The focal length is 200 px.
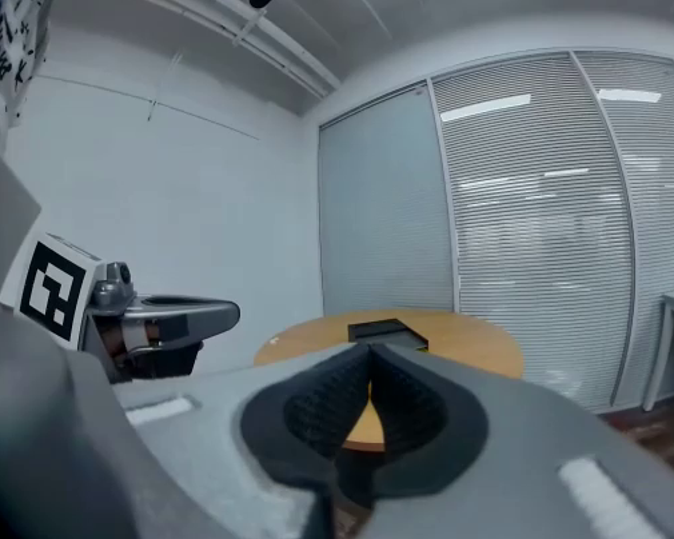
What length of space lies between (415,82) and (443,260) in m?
1.366

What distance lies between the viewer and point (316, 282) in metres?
1.759

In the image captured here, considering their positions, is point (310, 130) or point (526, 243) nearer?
point (526, 243)

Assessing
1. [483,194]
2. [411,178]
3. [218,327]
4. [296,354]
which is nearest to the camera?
[218,327]

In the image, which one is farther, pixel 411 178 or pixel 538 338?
pixel 411 178

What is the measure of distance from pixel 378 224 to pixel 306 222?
70.8 centimetres

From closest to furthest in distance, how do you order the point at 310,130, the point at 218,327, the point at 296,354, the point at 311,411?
the point at 311,411, the point at 218,327, the point at 296,354, the point at 310,130

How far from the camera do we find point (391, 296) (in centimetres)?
136.6

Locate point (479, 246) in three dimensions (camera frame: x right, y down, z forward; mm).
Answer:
(813, -118, 969)

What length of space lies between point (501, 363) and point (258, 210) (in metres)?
1.705

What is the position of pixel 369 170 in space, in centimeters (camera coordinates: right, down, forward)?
(22.7, -75.2, 139.3)

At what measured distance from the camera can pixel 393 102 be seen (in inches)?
47.57

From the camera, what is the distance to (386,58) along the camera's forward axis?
3.858ft

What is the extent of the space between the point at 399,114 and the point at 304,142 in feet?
3.261

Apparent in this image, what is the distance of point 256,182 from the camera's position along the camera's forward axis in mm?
1515

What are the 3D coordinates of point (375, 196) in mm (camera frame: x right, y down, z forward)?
(273, -528, 1378)

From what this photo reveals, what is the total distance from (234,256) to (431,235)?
1349 millimetres

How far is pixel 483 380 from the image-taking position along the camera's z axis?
5.8 cm

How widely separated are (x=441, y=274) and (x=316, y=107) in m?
1.967

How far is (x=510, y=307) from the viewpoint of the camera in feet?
2.901

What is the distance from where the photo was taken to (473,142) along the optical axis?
2.956 ft

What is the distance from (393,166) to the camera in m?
1.269

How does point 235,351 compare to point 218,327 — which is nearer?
point 218,327
